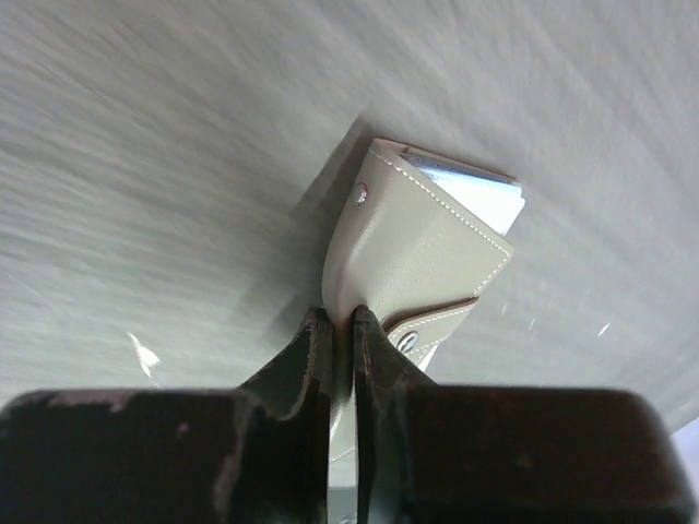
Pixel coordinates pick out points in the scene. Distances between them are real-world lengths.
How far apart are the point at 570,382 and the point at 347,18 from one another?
324 mm

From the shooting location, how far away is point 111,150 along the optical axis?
0.10m

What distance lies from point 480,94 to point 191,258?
0.10 meters

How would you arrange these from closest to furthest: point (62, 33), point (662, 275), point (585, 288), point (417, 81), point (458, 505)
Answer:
point (458, 505) < point (62, 33) < point (417, 81) < point (585, 288) < point (662, 275)

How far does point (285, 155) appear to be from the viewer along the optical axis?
12.2cm

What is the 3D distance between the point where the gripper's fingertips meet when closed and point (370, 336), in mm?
40

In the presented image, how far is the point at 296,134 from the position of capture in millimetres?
120

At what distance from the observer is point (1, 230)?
0.352 ft

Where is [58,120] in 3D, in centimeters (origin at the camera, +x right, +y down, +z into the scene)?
(-6.6, -3.3, 9.6)

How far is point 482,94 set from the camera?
0.436ft

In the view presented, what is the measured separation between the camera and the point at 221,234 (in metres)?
0.13

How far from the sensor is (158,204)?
0.387ft

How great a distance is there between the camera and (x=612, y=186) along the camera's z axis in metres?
0.19

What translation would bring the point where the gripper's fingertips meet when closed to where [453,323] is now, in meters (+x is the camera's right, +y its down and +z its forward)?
(0.047, 0.007, 0.031)

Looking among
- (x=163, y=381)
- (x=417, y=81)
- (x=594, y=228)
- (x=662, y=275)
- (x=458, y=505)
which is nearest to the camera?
(x=458, y=505)

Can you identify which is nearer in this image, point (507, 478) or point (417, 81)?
point (507, 478)

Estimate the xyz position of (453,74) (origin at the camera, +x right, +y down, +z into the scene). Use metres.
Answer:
(0.030, -0.056, 0.125)

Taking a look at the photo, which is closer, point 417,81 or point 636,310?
point 417,81

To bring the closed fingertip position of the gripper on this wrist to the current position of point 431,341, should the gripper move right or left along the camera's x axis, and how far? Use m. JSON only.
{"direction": "right", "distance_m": 0.038}

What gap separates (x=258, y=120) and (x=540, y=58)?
0.294 feet

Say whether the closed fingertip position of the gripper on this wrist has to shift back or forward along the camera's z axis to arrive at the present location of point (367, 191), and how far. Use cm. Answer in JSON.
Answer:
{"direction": "back", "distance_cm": 2.3}

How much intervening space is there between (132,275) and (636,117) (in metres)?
0.19

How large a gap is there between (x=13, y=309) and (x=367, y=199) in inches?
4.22

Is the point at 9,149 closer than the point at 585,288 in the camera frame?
Yes

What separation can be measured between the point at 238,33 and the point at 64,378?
0.13m

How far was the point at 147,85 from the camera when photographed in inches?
3.88

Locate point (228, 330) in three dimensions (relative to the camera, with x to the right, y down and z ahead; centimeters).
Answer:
(-4.5, 2.5, 16.0)
